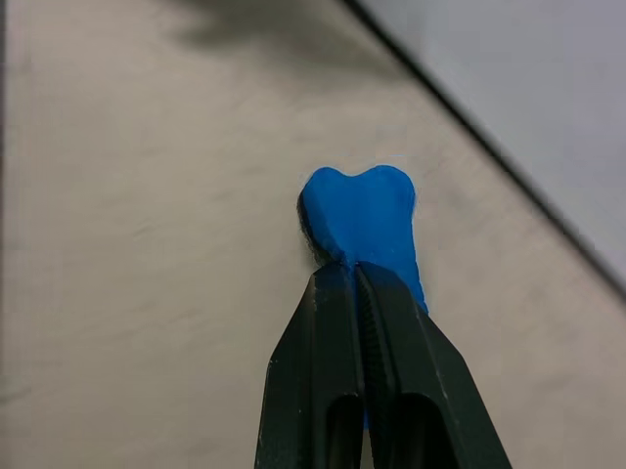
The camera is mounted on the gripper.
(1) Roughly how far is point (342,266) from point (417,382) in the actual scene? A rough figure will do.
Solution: 4 cm
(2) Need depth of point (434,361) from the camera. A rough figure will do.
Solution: 6 cm
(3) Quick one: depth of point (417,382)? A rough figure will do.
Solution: 6 cm
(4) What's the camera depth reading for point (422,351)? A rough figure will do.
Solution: 7 cm
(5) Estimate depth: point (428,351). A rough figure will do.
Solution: 7 cm
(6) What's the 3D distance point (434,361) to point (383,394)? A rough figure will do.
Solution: 1 cm
